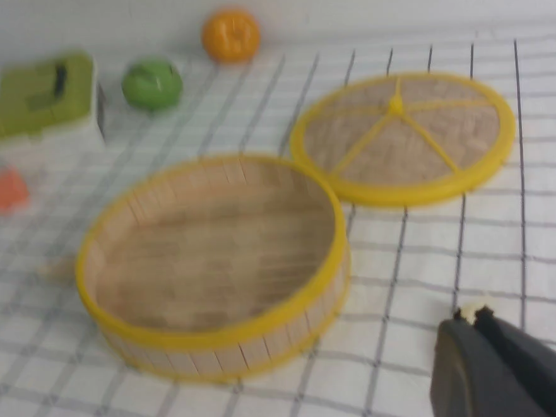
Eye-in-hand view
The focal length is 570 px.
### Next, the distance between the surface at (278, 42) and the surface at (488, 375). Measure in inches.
32.8in

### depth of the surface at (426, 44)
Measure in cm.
79.8cm

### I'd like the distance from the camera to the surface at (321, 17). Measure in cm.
82.9cm

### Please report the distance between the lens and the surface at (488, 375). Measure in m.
0.091m

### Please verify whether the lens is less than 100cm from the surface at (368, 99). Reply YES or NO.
YES

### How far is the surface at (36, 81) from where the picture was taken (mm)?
794mm

